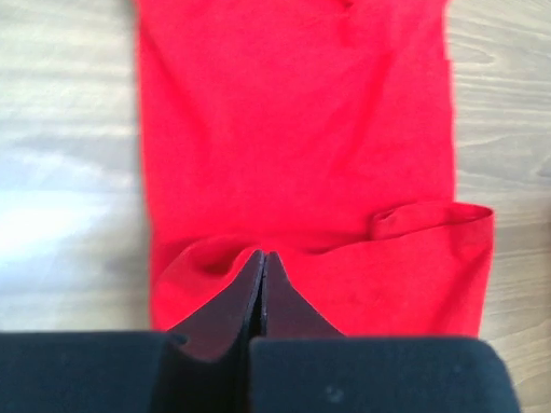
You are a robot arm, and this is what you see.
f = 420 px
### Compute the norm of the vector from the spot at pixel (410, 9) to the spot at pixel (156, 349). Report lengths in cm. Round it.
36 centimeters

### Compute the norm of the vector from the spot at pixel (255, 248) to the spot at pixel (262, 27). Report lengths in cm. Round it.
15 centimeters

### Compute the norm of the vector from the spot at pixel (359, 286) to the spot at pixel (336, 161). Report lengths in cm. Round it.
9 centimeters

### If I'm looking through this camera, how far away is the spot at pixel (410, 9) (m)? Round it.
0.33 meters

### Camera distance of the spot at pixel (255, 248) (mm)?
273 millimeters

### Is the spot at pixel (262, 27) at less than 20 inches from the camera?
yes

